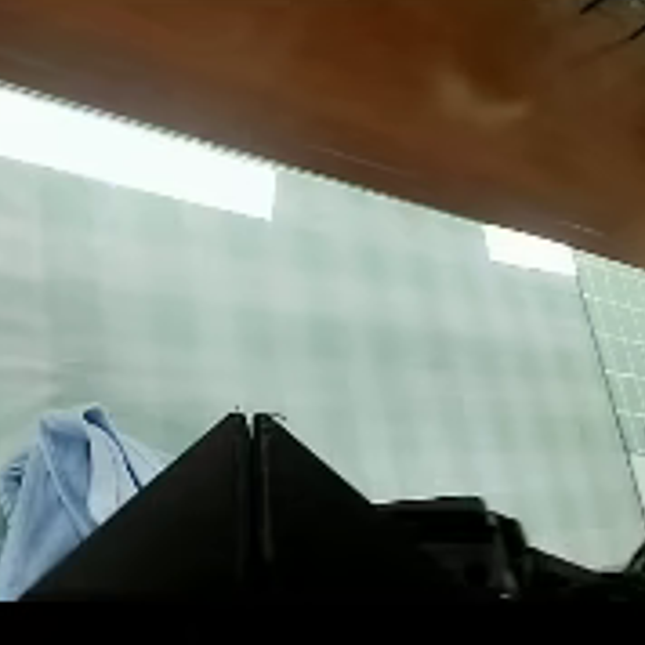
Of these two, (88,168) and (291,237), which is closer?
(88,168)

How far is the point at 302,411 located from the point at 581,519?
1.241 feet

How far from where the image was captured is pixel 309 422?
67.2cm

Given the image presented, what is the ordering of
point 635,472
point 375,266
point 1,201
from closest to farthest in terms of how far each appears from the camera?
1. point 1,201
2. point 375,266
3. point 635,472

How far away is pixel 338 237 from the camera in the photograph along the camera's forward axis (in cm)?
77.4

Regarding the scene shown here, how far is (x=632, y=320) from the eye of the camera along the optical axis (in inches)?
44.81

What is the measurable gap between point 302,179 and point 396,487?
277mm

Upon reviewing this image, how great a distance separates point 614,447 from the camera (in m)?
0.994

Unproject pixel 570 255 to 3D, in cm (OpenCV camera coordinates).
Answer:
(30.1, -8.2, 108.2)

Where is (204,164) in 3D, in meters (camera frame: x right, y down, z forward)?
(-0.093, -0.125, 0.685)

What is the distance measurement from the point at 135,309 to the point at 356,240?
264 millimetres

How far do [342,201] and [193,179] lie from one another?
17.3 centimetres

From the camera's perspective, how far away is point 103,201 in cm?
60.2

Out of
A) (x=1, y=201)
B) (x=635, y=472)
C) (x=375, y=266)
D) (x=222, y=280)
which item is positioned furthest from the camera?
(x=635, y=472)

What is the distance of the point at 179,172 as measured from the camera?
0.663 m

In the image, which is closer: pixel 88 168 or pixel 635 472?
pixel 88 168

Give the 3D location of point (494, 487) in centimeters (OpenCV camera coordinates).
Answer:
(15.7, 15.1, 81.2)

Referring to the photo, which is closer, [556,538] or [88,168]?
[88,168]

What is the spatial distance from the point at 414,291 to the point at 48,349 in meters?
0.394

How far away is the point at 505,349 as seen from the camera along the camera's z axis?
90.3 centimetres

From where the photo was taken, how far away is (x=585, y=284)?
108.0 cm

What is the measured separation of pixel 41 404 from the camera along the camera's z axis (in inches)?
20.36

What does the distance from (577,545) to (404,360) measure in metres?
0.274
